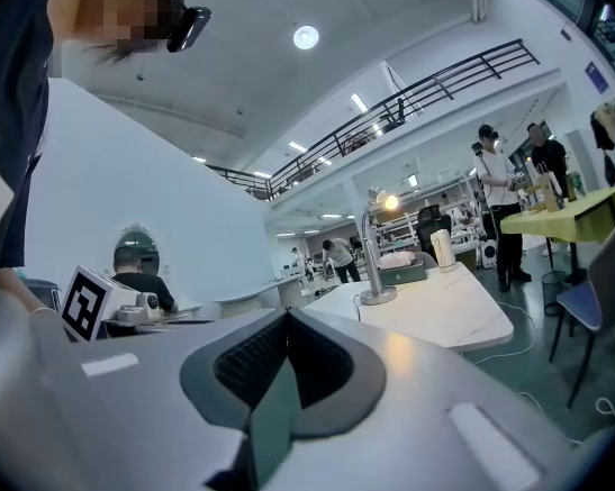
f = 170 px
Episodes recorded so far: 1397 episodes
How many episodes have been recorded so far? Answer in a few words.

1397 episodes

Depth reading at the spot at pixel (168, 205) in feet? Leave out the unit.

4.9

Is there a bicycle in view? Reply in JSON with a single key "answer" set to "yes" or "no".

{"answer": "no"}

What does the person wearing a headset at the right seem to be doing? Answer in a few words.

Standing at a table, handling something

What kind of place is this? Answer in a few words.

A large indoor workspace with a mezzanine

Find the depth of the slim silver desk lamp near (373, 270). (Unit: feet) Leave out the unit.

2.2

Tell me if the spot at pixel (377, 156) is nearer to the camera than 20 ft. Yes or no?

Yes

